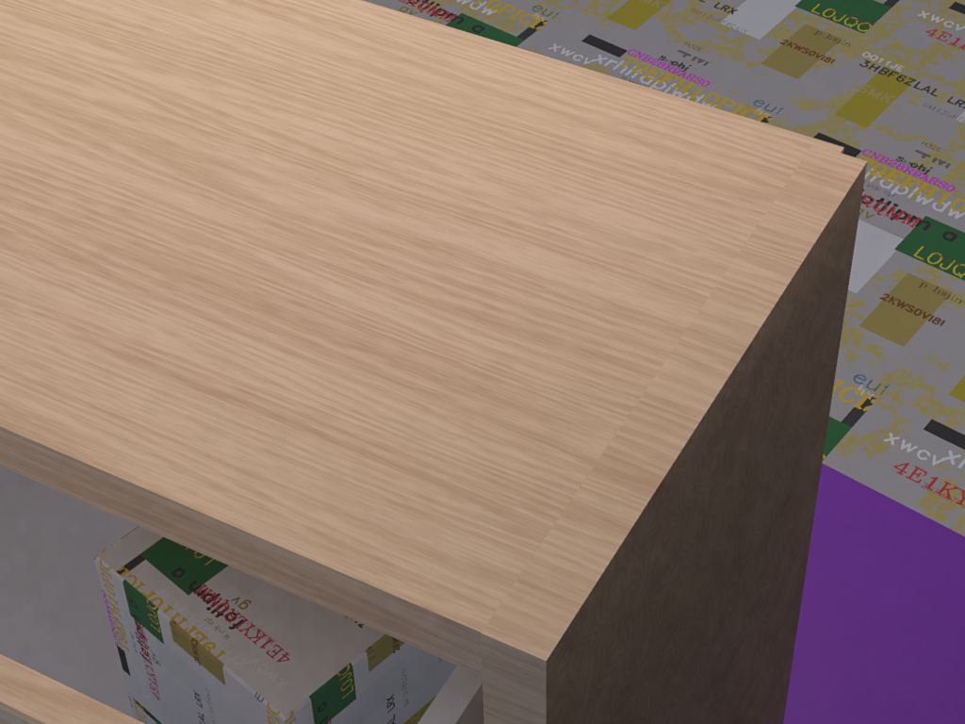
The camera sees point column 796, row 621 at a depth of 68.7 cm.
The camera sees point column 129, row 31 at a depth of 59.6 cm.
In this photo, of point column 441, row 601 and point column 915, row 194, the more distant one is point column 915, row 194.
The depth of point column 173, row 546 is 53.7 cm.
The camera sees point column 326, row 503 at a depth of 45.9 cm.
From the lens, point column 911, row 691 is about 83.2 cm away.
The distance from point column 441, row 601 to point column 173, row 546 is 12.4 cm.
The segment joining point column 911, row 691 and point column 129, row 31 has a length of 44.4 cm.
